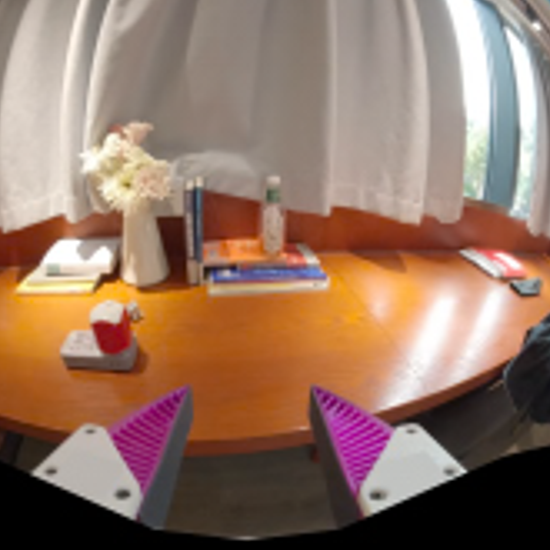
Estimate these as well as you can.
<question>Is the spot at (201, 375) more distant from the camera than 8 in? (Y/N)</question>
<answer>Y</answer>
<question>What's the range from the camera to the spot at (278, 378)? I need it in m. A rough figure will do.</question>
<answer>0.45 m</answer>
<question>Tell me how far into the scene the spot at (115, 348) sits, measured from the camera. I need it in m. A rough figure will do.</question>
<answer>0.40 m</answer>
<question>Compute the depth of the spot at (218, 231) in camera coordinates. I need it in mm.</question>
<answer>828 mm</answer>
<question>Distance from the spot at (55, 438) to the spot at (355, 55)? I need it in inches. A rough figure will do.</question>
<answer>44 in</answer>
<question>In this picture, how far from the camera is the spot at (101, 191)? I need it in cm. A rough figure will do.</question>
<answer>52 cm</answer>
